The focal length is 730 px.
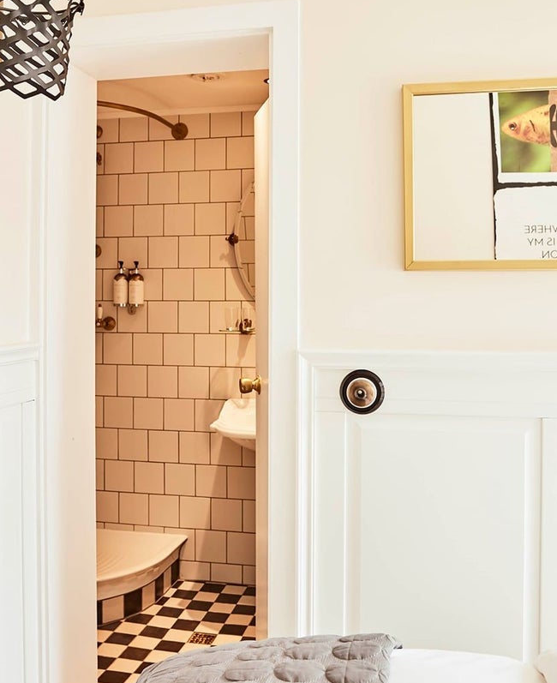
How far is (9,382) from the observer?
186 centimetres

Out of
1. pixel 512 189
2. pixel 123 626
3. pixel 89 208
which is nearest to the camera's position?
pixel 512 189

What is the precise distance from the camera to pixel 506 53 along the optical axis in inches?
72.7

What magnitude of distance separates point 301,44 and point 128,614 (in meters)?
2.54

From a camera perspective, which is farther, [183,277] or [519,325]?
[183,277]

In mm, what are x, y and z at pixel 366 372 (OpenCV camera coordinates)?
(225, 79, 1891)

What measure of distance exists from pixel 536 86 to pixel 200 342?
2.22 meters

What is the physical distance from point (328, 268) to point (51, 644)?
1301 mm

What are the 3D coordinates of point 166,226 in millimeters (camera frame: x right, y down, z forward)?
(-568, -582, 3709)

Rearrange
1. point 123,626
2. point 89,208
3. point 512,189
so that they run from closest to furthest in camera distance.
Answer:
point 512,189 < point 89,208 < point 123,626

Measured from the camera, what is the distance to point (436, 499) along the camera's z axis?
73.9 inches

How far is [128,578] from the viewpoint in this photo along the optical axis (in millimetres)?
3284

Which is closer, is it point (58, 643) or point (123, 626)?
point (58, 643)

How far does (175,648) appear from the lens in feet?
9.79

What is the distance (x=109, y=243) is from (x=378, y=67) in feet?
7.21

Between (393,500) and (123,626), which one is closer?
(393,500)

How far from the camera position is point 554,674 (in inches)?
40.1

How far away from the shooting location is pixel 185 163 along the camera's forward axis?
3.69 metres

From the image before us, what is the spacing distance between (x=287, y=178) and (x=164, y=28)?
53cm

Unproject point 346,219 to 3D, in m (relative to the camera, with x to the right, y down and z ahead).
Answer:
(0.18, -0.32, 1.92)

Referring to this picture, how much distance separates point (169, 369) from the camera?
373 centimetres

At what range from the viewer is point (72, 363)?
2166 mm

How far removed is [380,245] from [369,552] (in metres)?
0.79
